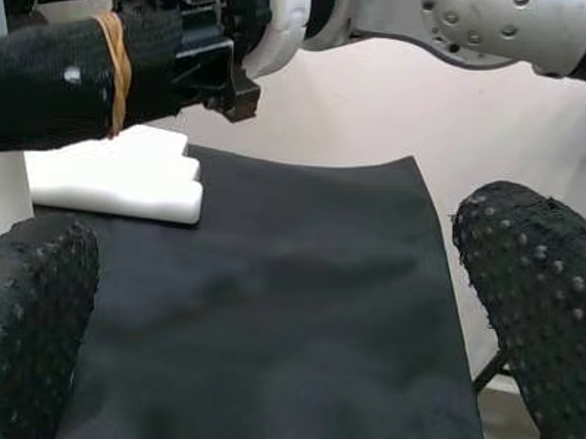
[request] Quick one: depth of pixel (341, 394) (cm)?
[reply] 28.3
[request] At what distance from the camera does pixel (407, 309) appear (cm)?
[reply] 33.9
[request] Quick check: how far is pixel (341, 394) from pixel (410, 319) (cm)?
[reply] 7.0
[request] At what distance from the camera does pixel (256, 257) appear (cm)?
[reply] 35.5
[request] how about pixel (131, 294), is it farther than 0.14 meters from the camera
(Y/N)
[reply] Y
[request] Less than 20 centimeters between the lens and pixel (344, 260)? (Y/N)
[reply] N
